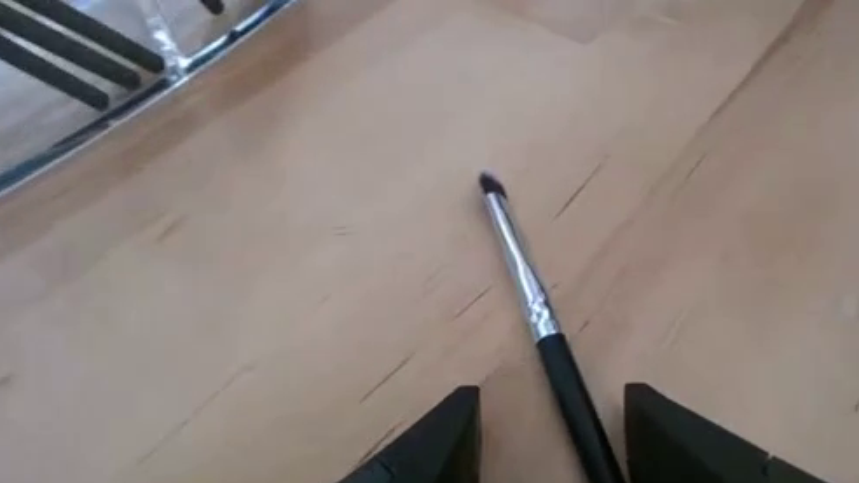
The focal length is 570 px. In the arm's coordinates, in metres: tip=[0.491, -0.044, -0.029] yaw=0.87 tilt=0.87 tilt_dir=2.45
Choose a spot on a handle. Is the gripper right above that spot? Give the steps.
Handle: pixel (589, 445)
Where the gripper would land: (556, 417)
Gap right in the image ≈ 0.005 m
Gap up in the image ≈ -0.006 m
Image right, in the arm's axes = (cos(yaw), sin(yaw)) = (cos(0.87), sin(0.87)) = (0.645, 0.764)
Image up, in the arm's axes = (-sin(yaw), cos(yaw)) = (-0.764, 0.645)
Move = gap right × image right + gap up × image up = 0.005 × (0.645, 0.764) + (-0.006) × (-0.764, 0.645) = (0.008, 0.000) m
Goal = tip + move = (0.491, -0.044) + (0.008, 0.000) = (0.499, -0.044) m
Distance to move = √(0.008² + 0.000²) = 0.008 m
Lined up (within 0.02 m)? 0.008 < 0.02, so yes
